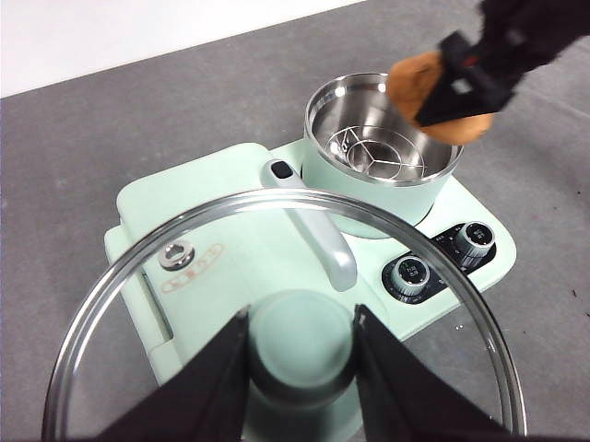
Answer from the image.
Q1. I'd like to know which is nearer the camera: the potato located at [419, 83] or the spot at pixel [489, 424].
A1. Going with the spot at pixel [489, 424].

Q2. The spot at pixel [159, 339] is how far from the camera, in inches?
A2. Looks like 13.4in.

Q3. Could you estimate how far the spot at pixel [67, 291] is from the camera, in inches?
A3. The depth is 17.1in.

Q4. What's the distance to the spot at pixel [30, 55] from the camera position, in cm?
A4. 57.4cm, roughly.

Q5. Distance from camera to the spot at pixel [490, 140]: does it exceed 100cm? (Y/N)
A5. N

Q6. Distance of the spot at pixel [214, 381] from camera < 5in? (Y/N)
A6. Y

